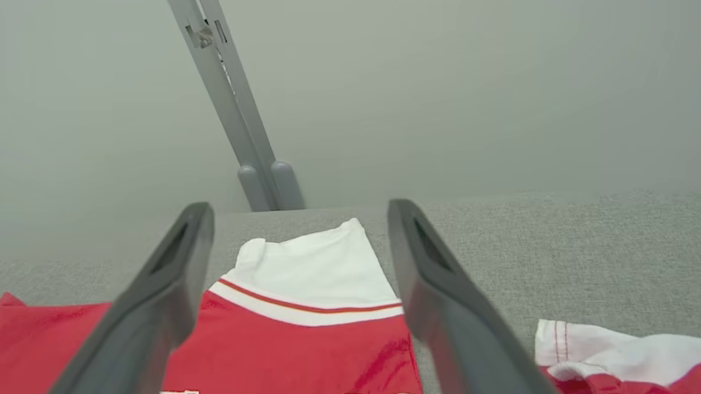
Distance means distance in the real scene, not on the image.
distance from the spot at (688, 293) to the spot at (98, 294) is roughly 47.2 centimetres
Of the spot at (98, 294) and the spot at (365, 71), the more distant from the viewpoint is the spot at (365, 71).
From the viewpoint of this photo, the spot at (688, 238) is 35.4 centimetres away.
The range from the camera to the spot at (392, 67) is 66.4 centimetres.
The distance between the lens and the spot at (688, 293) is 31.4 centimetres.
From the spot at (114, 225) to the spot at (459, 44) it is 52.2 centimetres.
Of the spot at (114, 225) and the spot at (459, 44), the lower depth value goes to the spot at (114, 225).
